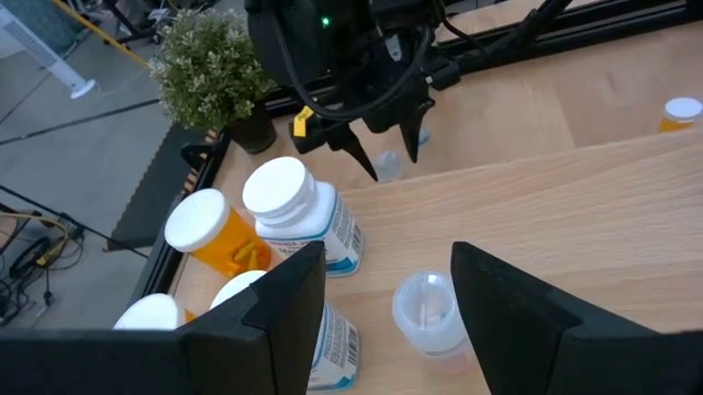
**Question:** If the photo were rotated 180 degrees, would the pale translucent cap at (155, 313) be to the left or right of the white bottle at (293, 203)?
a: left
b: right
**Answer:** b: right

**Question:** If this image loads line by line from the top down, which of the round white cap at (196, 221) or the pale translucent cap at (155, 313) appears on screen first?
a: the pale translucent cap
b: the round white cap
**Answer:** b: the round white cap

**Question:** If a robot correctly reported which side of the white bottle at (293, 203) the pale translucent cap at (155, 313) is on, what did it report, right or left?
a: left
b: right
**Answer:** a: left

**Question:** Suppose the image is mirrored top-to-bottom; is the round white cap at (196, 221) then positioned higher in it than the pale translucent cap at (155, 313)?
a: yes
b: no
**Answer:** b: no

